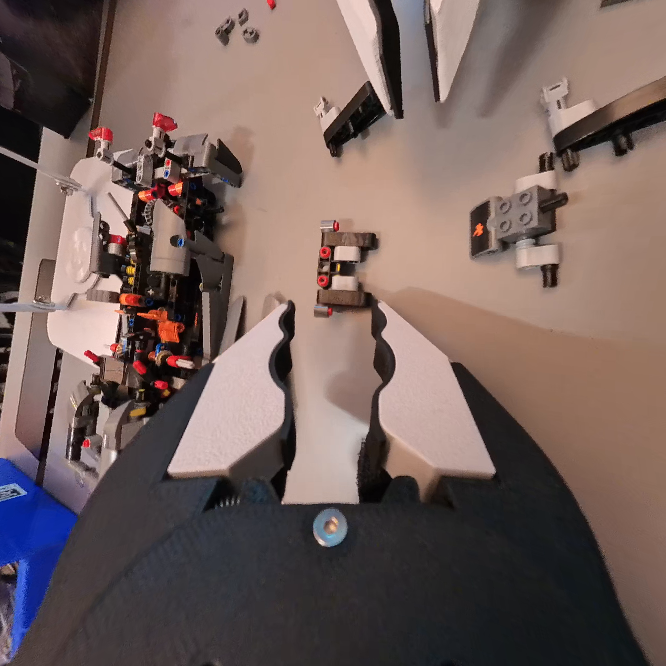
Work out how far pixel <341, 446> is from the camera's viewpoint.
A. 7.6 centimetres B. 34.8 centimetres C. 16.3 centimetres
C. 16.3 centimetres
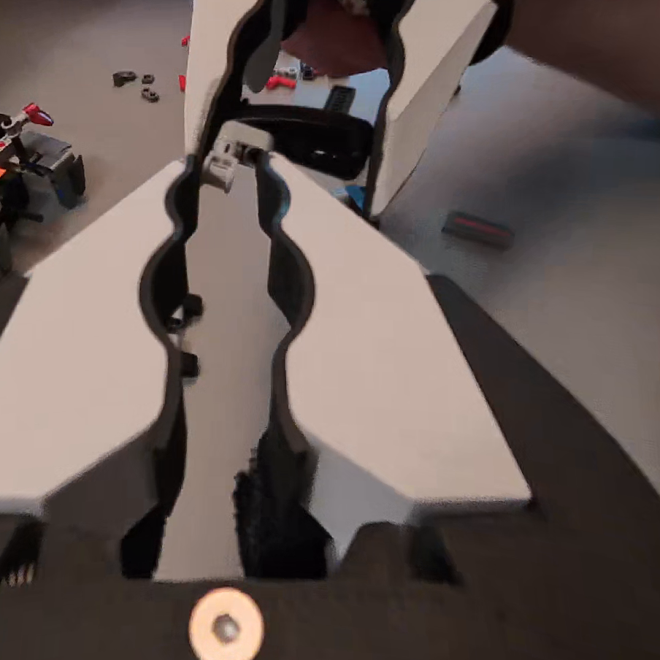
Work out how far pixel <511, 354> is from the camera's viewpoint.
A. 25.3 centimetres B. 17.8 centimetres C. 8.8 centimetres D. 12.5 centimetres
C. 8.8 centimetres
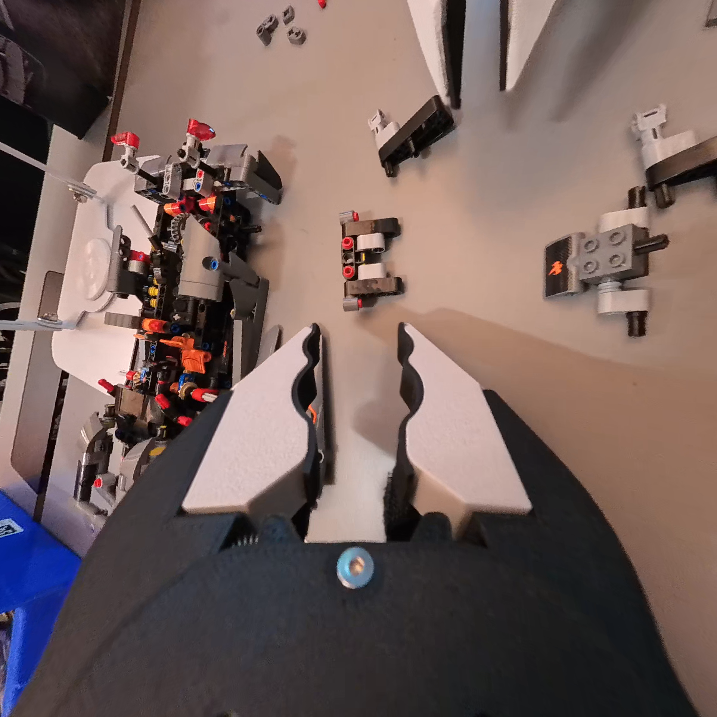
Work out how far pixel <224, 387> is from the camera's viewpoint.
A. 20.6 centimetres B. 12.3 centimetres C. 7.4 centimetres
A. 20.6 centimetres
